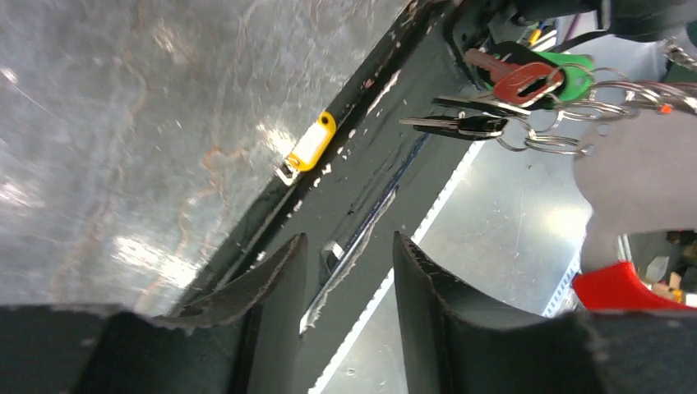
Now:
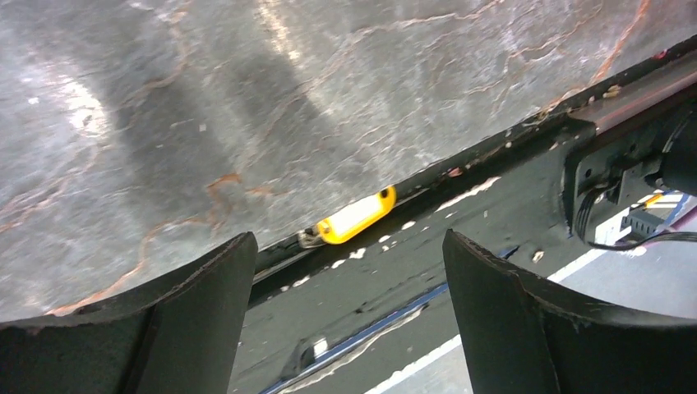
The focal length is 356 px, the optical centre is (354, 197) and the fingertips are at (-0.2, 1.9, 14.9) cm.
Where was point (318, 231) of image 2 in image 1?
[291, 165]
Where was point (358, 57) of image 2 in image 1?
[255, 30]
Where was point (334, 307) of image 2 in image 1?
[330, 216]
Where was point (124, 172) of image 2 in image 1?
[144, 175]
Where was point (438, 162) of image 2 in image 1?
[349, 78]
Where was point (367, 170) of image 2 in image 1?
[302, 105]
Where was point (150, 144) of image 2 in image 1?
[151, 149]
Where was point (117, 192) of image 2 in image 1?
[146, 191]
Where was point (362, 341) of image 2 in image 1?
[364, 234]
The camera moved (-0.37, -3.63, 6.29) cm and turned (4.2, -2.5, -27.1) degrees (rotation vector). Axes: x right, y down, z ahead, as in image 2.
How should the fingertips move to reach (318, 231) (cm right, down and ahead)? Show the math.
In image 1: (291, 165)
Lens distortion: small
Without the rotation = (291, 165) rotated by (-4.2, 2.5, 27.1) degrees = (322, 169)
Shift in y = 169 - 231 = -62 px
Pixels from centre = 169 - 197 = -28 px
Depth = (focal length * move down - pixels from centre * move ahead) / shift = (356 * (-3.63) - (-28) * 6.29) / (-62) = (-1292.28 - (-176.12)) / (-62) = -1116.16 / (-62) = 18.0 cm
Right of the camera = (x - centre x) * depth / focal length = (318 - 354) * 18.0 / 356 = -1.8 cm
Down from the camera = (y - centre y) * depth / focal length = (231 - 197) * 18.0 / 356 = 1.7 cm
Offset = (right, down, depth) - fingertips = (-1.8, 1.7, 18.0) - (-0.2, 1.9, 14.9) = (-1.6, -0.2, 3.1) cm
Would closing now pinch that exact spot? no
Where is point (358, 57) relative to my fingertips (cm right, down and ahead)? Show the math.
In image 1: (255, 30)
Lens distortion: small, but the parallax is too slight for a reliable depth
Estimated depth: about 14.7 cm
Right of the camera = (x - centre x) * depth / focal length = (358 - 354) * 14.7 / 356 = 0.2 cm
Down from the camera = (y - centre y) * depth / focal length = (57 - 197) * 14.7 / 356 = -5.8 cm
Offset = (right, down, depth) - fingertips = (0.2, -5.8, 14.7) - (-0.2, 1.9, 14.9) = (0.4, -7.7, -0.2) cm
Would closing now pinch that exact spot? no
